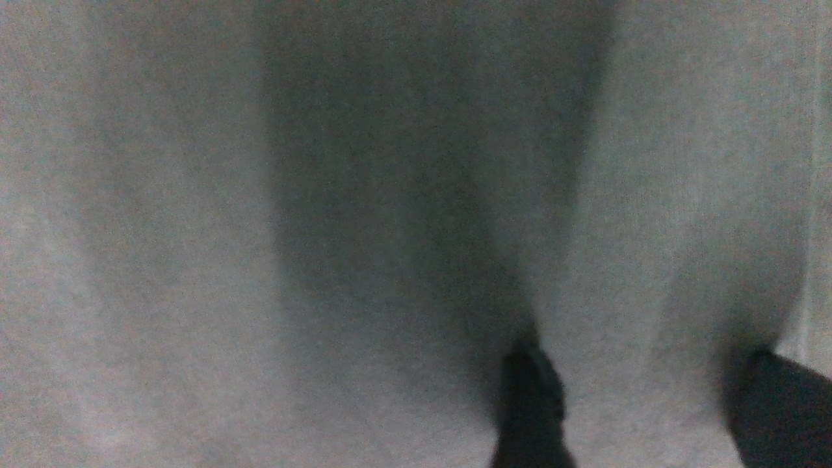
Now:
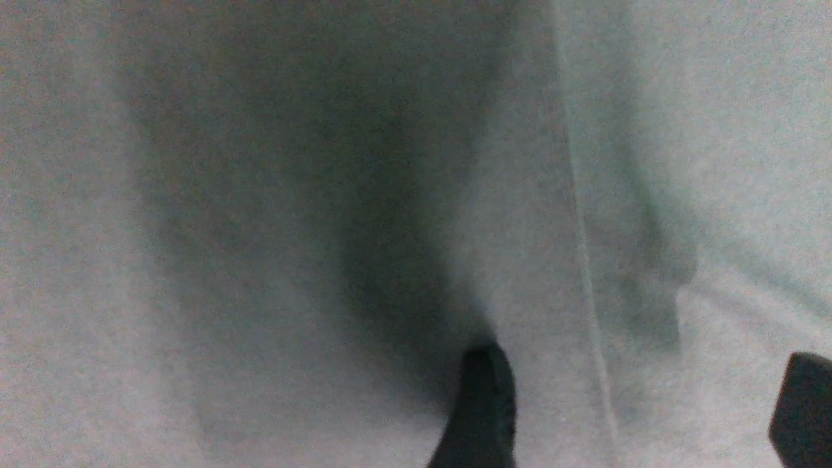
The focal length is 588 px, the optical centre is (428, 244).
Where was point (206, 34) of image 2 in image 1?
out of view
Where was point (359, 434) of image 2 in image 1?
hidden
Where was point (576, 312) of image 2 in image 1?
[791, 312]
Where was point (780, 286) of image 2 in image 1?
out of view
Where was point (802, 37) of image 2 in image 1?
out of view
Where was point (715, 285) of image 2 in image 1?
out of view
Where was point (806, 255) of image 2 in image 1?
out of view
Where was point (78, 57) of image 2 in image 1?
out of view
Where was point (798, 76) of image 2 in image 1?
out of view
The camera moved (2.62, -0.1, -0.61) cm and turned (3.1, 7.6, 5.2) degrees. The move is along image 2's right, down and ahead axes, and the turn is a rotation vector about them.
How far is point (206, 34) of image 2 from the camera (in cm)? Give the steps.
In image 1: out of view, so can't triangulate
Depth by eye ≈ 11.7 cm
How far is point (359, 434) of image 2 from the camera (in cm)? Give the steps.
In image 1: hidden, so can't triangulate
Depth by eye ≈ 13.2 cm
